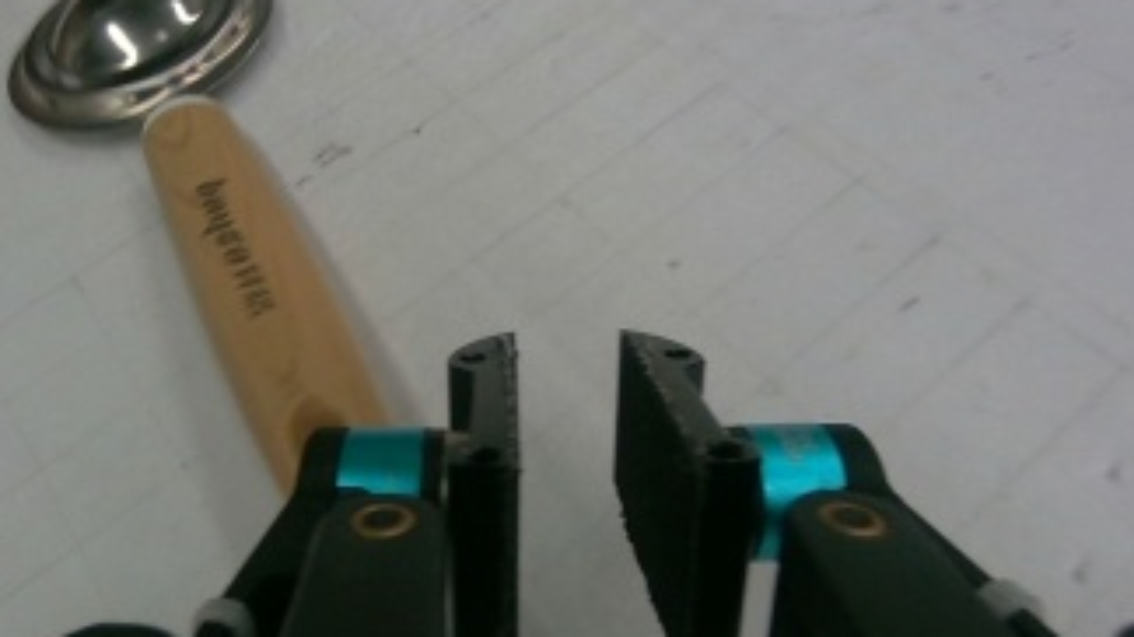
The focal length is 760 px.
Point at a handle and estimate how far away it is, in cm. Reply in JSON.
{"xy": [271, 309], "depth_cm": 13.3}
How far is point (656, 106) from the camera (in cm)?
17.4
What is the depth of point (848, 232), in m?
0.153
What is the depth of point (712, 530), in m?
0.072
